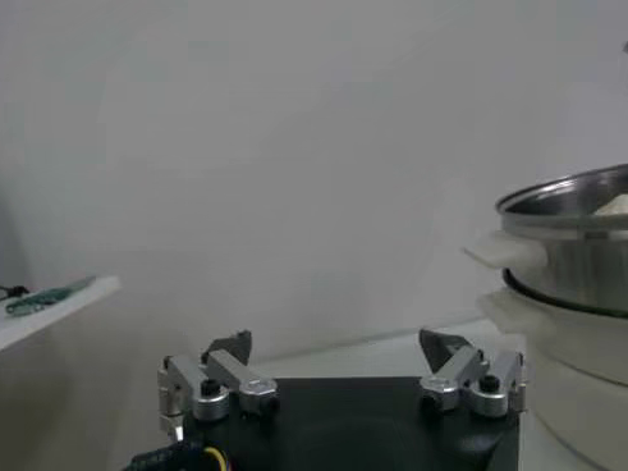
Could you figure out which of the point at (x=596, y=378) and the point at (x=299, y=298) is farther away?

point at (x=299, y=298)

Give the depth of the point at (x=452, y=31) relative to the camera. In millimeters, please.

630

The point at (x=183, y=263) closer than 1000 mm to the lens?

Yes

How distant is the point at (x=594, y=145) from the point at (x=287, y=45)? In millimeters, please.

497

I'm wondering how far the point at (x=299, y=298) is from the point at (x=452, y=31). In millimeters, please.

479

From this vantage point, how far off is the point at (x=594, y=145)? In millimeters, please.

643

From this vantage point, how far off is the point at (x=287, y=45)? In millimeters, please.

644

